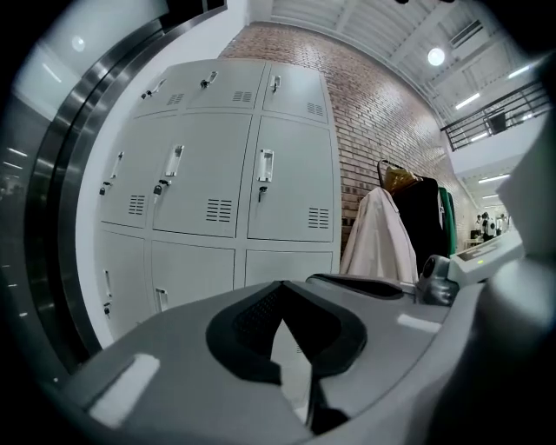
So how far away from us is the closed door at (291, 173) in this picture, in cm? 38.1
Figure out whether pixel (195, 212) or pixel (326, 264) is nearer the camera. pixel (195, 212)
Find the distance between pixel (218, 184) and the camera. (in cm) 34.1
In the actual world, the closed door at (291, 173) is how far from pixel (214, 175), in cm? 22.6
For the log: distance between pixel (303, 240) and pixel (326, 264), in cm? 10.7
